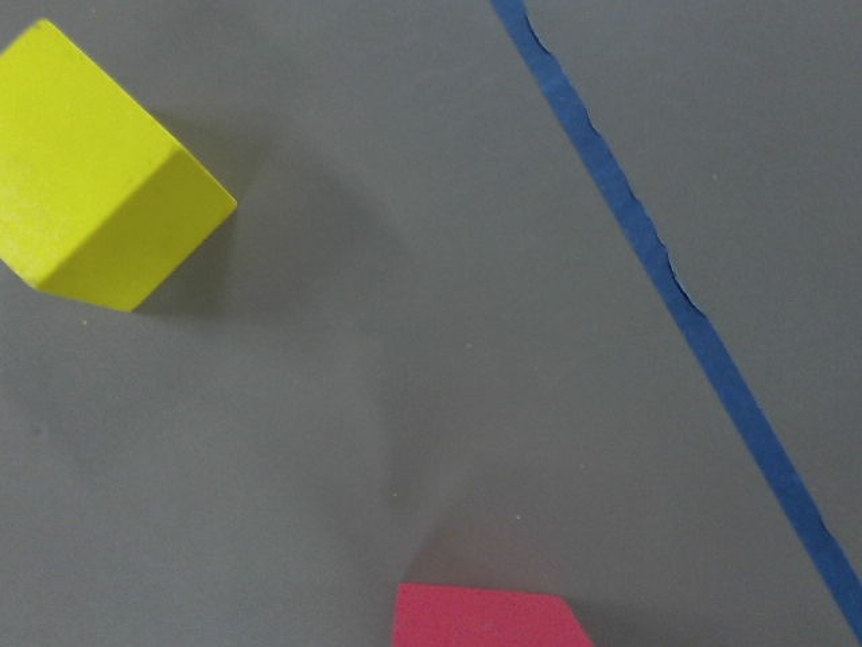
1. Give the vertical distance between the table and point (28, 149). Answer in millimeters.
52 mm.
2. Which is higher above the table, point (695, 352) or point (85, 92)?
Point (85, 92).
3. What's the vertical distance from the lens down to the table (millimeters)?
200 mm.
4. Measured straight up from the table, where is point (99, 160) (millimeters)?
52 mm.
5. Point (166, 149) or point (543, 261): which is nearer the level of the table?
Point (543, 261).
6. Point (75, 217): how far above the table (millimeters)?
52 mm.
